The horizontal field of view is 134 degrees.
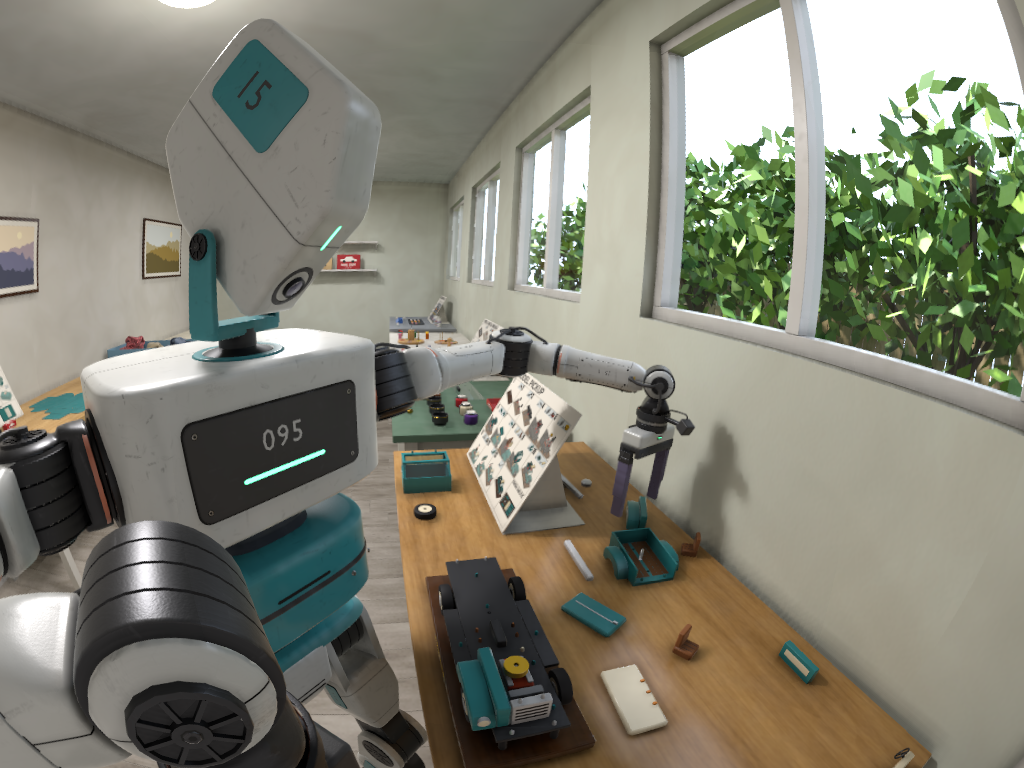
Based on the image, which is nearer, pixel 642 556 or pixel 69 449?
pixel 69 449

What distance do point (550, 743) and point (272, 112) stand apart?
28.19 inches

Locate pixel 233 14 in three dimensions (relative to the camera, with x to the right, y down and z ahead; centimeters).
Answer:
(-107.6, -142.7, 100.1)

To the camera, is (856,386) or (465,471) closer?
(856,386)

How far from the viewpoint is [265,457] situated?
355 mm

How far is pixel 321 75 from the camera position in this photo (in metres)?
0.274

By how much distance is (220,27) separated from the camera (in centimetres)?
106.0

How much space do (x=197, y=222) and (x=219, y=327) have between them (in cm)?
11.0

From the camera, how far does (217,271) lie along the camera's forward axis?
1.085ft

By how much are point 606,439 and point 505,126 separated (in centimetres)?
207.8

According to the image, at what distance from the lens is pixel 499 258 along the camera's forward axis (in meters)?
2.542

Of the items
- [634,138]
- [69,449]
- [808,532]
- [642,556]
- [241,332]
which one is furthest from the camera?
[634,138]

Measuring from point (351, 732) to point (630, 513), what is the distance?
3.759ft

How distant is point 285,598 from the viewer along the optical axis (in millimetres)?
397

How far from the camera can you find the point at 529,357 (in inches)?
33.37

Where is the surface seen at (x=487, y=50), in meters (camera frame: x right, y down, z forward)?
(-0.112, -1.521, 1.585)

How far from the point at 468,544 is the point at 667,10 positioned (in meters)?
1.426

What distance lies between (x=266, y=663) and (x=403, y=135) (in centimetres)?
351.6

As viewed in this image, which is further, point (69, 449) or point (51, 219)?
point (51, 219)

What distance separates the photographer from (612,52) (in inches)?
44.12

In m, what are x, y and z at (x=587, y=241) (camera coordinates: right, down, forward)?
(0.256, -0.484, 1.413)

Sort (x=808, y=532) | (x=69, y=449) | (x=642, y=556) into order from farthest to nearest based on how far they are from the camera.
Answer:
(x=642, y=556) > (x=808, y=532) > (x=69, y=449)

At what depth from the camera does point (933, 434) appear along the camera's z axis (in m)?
0.386
